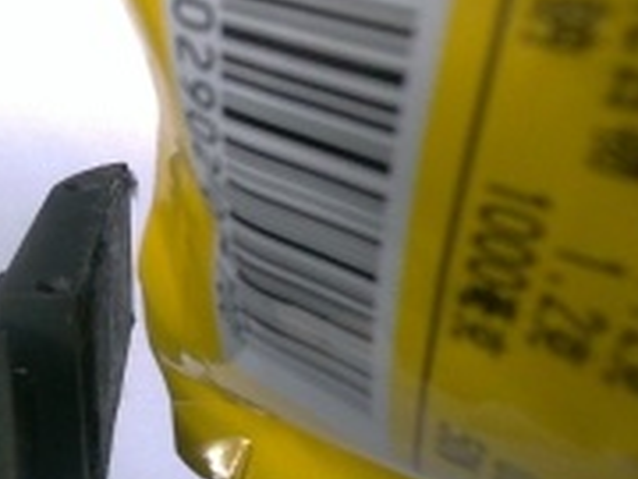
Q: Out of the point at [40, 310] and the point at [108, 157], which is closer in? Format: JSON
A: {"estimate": "point at [40, 310]"}
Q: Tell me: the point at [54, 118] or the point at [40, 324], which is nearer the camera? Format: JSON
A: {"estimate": "point at [40, 324]"}
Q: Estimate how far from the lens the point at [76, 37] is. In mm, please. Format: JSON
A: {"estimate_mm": 248}
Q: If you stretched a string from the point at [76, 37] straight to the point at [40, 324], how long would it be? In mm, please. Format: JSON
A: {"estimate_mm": 195}
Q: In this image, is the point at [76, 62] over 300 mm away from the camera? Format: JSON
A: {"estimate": false}
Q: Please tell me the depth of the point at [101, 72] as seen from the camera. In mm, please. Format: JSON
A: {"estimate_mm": 237}
